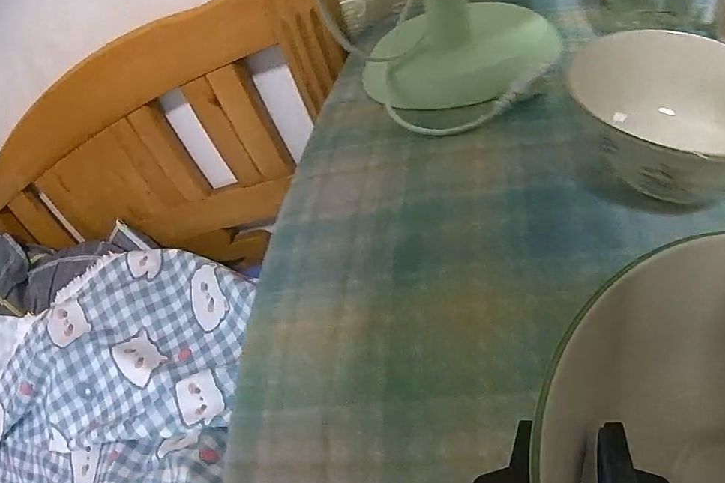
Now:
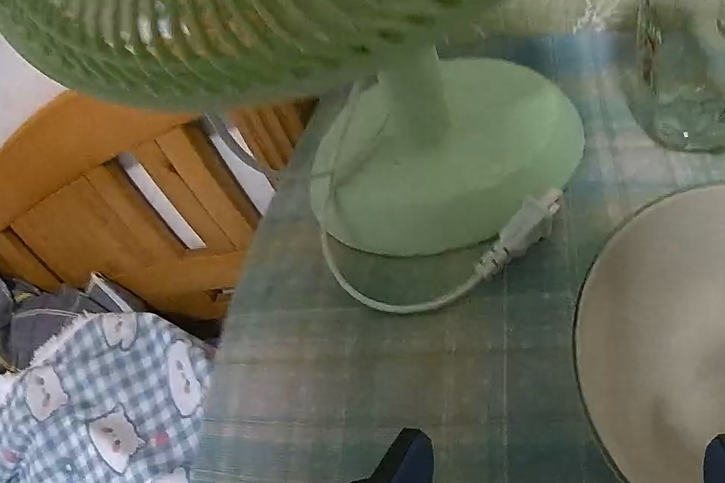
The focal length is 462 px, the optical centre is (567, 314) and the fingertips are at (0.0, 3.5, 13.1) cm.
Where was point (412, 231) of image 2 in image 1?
[447, 91]
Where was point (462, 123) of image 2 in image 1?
[479, 34]
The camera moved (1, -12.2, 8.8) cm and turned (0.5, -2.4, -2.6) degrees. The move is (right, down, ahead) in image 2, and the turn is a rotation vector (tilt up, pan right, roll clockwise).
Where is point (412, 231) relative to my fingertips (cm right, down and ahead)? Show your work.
Match in image 1: (447, 91)
Lens distortion: too large to triangulate
Depth by eye ≈ 22.0 cm
Right of the camera ≈ -7.8 cm
Down from the camera ≈ -4.2 cm
Offset = (right, down, depth) − fingertips = (-7.8, -4.2, 22.0) − (0.0, 3.5, 13.1) = (-7.8, -7.7, 8.9) cm
If I closed now, would that point be between the fingertips? no
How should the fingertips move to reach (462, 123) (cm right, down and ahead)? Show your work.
Match in image 1: (479, 34)
Lens distortion: too large to triangulate
Depth by eye ≈ 24.3 cm
Right of the camera ≈ -6.0 cm
Down from the camera ≈ -10.9 cm
Offset = (right, down, depth) − fingertips = (-6.0, -10.9, 24.3) − (0.0, 3.5, 13.1) = (-6.0, -14.4, 11.2) cm
If I closed now, would that point be between the fingertips? no
